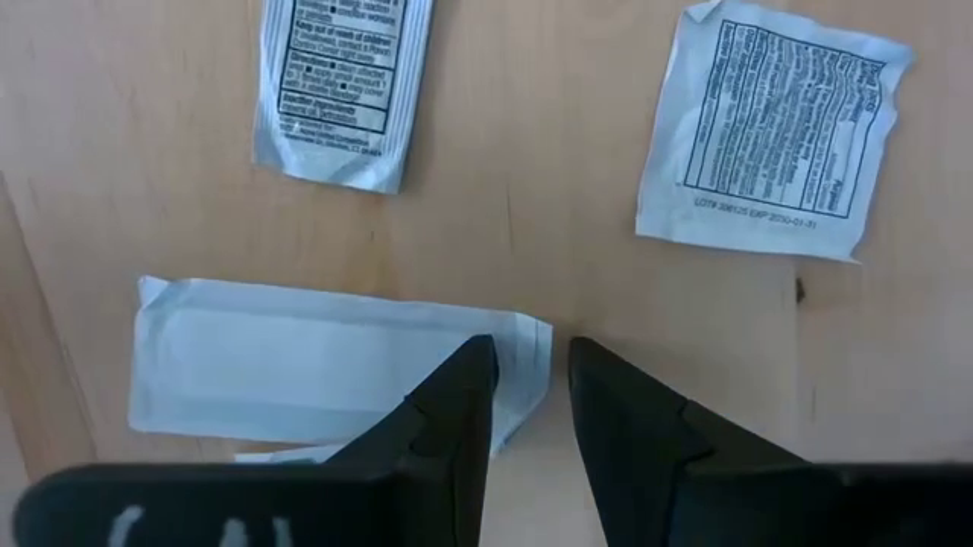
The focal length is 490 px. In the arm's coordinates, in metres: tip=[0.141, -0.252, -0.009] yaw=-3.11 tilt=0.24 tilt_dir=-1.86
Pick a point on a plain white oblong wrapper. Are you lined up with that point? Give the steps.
Plain white oblong wrapper: at (312, 353)
Going straight down, the gripper lands at: (535, 363)
Offset right in the picture ~ -0.046 m
Offset up in the picture ~ 0.005 m
Picture right, in the arm's axes = (cos(yaw), sin(yaw)) = (cos(-3.11), sin(-3.11)) = (-1.000, -0.032)
Picture up, in the arm's axes = (-sin(yaw), cos(yaw)) = (0.032, -1.000)
Move = offset right * picture right + offset up * picture up = -0.046 * (-1.000, -0.032) + 0.005 * (0.032, -1.000) = (0.046, -0.004) m
Target = tip + move = (0.141, -0.252) + (0.046, -0.004) = (0.187, -0.256) m
Distance to move = sqrt(0.046**2 + (-0.004)**2) = 0.046 m
Lined up (within 0.02 m)? 0.046 >= 0.02, so no
